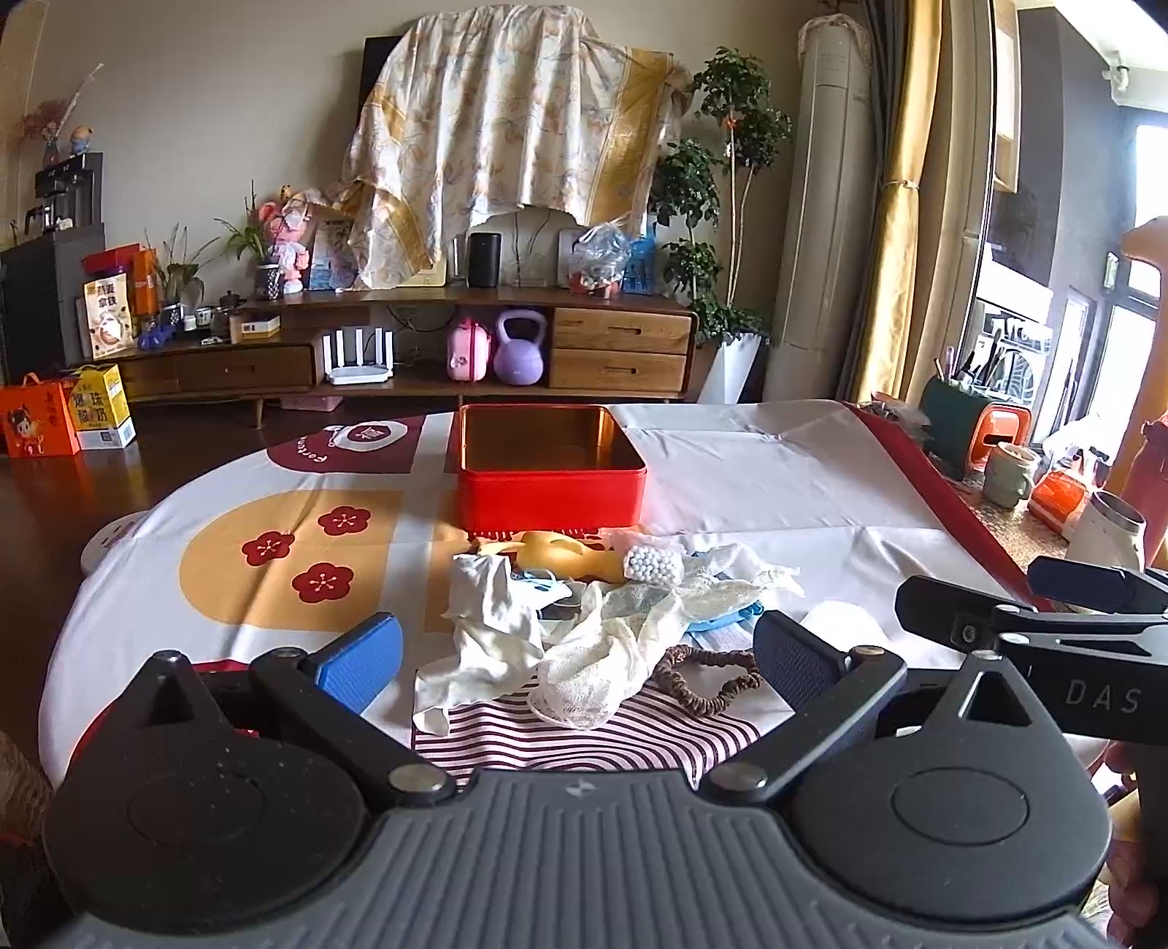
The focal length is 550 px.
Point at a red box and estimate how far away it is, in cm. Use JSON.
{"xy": [537, 482], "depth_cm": 49.3}
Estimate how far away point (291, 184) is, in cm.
162.5
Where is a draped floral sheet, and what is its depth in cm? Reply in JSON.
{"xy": [496, 110], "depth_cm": 158.2}
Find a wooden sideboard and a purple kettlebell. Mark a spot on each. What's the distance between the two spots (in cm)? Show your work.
Wooden sideboard: pixel (626, 347), depth ≈ 185.4 cm
Purple kettlebell: pixel (517, 357), depth ≈ 182.4 cm
Gap across the image ≈ 37.8 cm
Depth gap = 185.4 - 182.4 = 3.0 cm
Distance = sqrt(gap across the image^2 + depth gap^2) = sqrt(37.8^2 + 3.0^2) = 37.9 cm
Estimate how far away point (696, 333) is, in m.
1.843
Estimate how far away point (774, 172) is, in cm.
174.9
